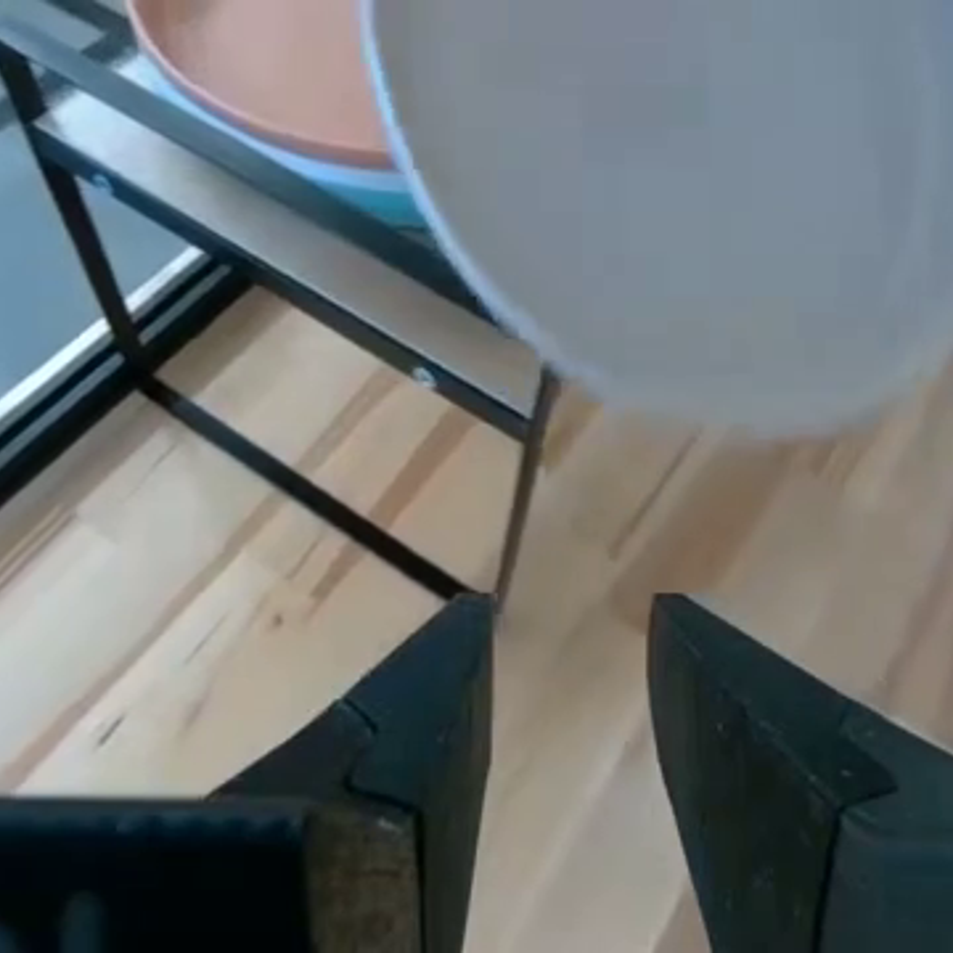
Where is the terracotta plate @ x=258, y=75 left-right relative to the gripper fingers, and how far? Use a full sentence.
The side-to-side move that centers the gripper on the terracotta plate @ x=258, y=75 is 4 in left.
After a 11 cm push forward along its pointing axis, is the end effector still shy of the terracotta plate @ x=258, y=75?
yes
